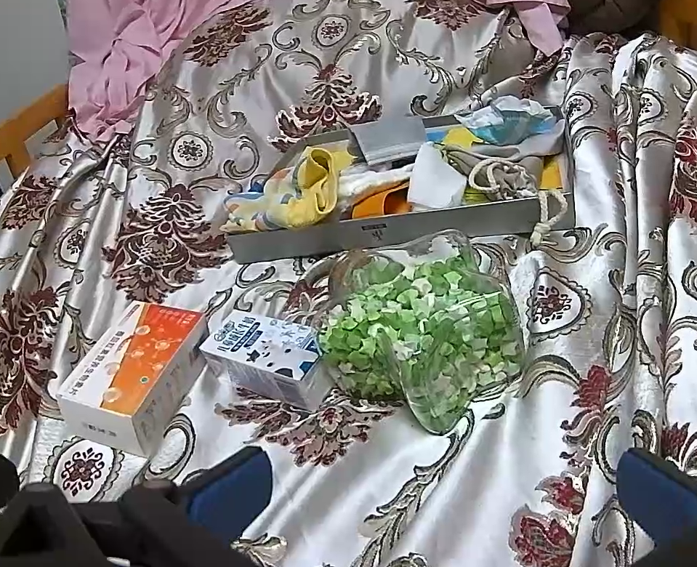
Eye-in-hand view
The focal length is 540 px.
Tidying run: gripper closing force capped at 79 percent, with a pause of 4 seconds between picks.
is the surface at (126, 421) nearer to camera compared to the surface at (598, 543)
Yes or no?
No.

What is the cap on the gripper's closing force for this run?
79 percent

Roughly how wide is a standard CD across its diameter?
About 12 cm

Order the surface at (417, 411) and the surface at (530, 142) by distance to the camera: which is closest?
The surface at (417, 411).

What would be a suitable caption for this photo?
Assorted boxes, fabric items and a clear container sit on a shiny floral-patterned cloth in front of a gripper.

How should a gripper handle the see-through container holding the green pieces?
Grip it gently and keep it steady so the thin clear plastic isn't crushed and the pieces don't spill.

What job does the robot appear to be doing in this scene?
It seems to be picking up or tidying the household items laid out on the patterned cloth.

